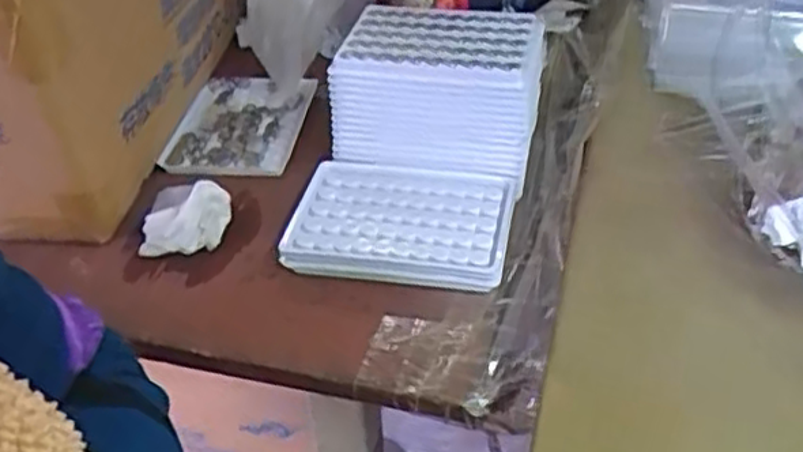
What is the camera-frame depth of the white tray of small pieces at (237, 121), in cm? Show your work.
Opposite edges: (157, 163), (317, 81)
Actual span parallel to the image plane ≈ 13.5 cm
Span in the image = √((317 − 157)² + (163 − 81)²) = 180 px
Focal length ≈ 850 px
Distance from the camera = focal length × actual span ÷ span in the image = 850 × 13.5 ÷ 180 = 63.8 cm
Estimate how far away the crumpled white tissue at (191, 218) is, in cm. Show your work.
Opposite edges: (144, 218), (231, 218)
Actual span parallel to the image plane ≈ 5.4 cm
Span in the image = 231 − 144 = 87 px
Distance from the camera = focal length × actual span ÷ span in the image = 850 × 5.4 ÷ 87 = 52.8 cm
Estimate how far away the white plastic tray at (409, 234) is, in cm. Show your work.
Opposite edges: (294, 213), (509, 236)
Actual span parallel to the image plane ≈ 13.3 cm
Span in the image = √((509 − 294)² + (236 − 213)²) = 216 px
Distance from the camera = focal length × actual span ÷ span in the image = 850 × 13.3 ÷ 216 = 52.3 cm
